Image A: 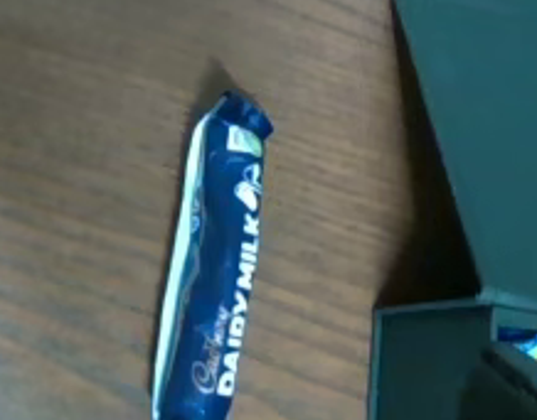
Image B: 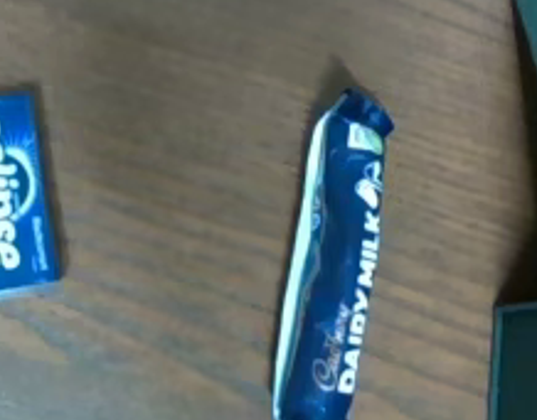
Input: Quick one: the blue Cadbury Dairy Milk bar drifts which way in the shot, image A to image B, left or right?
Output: right
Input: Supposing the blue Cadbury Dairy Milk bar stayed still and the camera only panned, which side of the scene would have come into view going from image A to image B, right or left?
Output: left
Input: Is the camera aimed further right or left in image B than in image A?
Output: left
